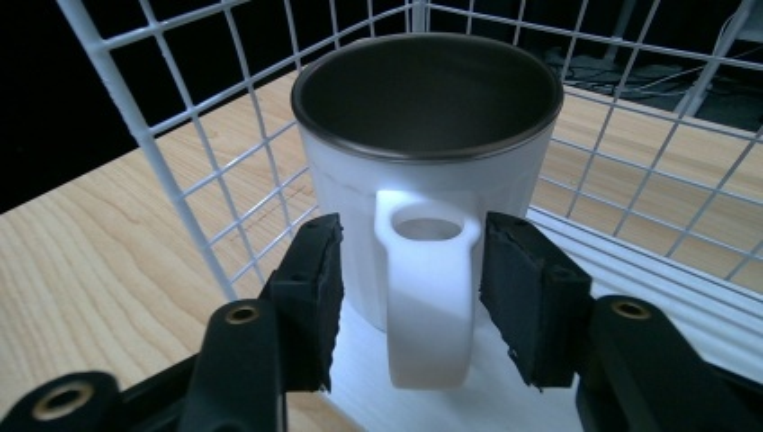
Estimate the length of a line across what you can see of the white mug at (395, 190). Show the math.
True size ≈ 12.0 cm
Edge pixels: (357, 308), (447, 35)
Size in pixels = √((447 - 357)² + (308 - 35)²) = 287 px
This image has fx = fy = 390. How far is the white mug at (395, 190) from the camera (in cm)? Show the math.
Distance = focal length × true size / size in pixels = 390 × 12.0 / 287 = 16.3 cm
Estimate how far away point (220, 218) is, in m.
0.255
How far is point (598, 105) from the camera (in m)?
0.332
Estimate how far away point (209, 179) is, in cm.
14.2
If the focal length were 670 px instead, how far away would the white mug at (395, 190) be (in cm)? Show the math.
Distance = focal length × true size / size in pixels = 670 × 12.0 / 287 = 28.0 cm
